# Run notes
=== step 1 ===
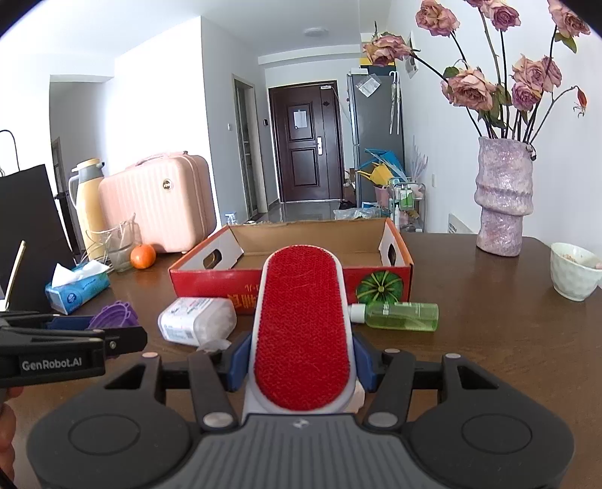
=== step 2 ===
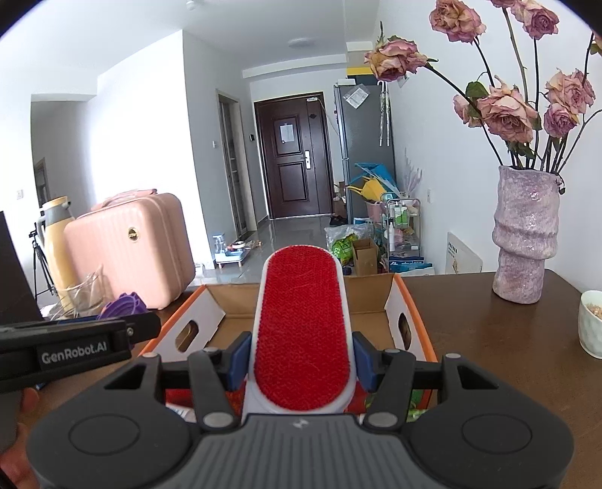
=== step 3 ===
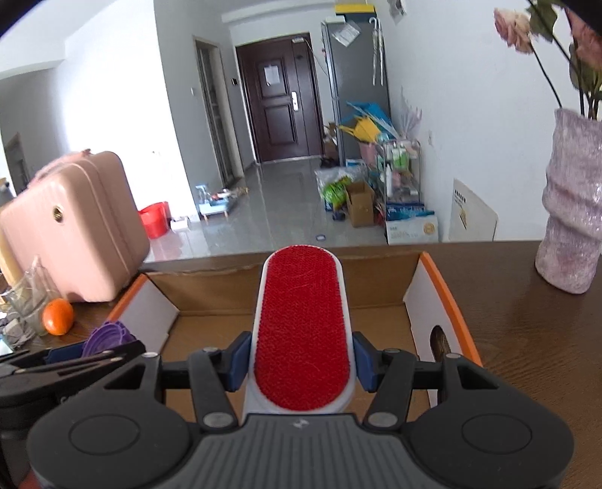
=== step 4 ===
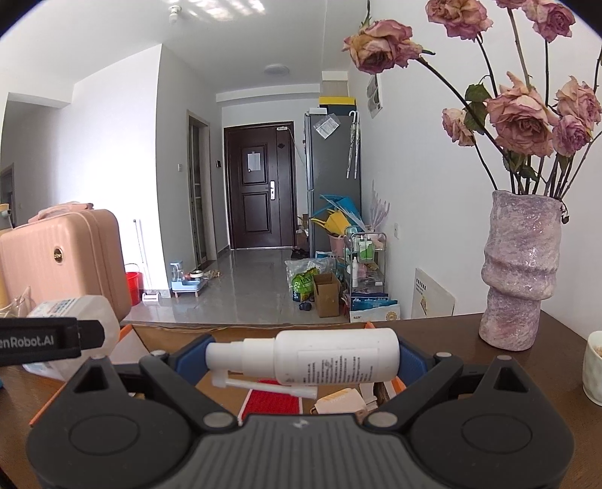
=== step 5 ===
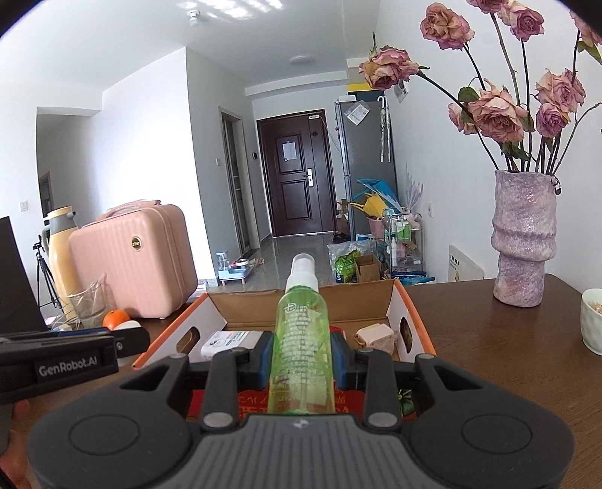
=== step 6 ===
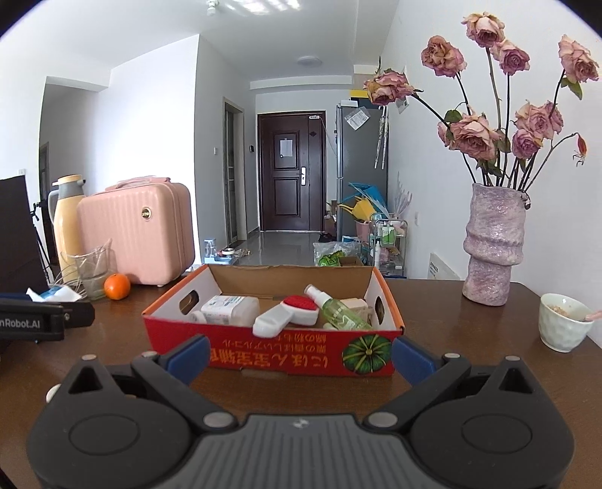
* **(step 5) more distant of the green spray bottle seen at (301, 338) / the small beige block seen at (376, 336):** The small beige block.
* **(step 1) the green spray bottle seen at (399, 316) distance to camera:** 304 millimetres.
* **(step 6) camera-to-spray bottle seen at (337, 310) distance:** 381 millimetres.
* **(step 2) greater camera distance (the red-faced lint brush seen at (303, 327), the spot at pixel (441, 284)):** The spot at pixel (441, 284).
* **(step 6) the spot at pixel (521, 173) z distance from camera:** 421 millimetres.
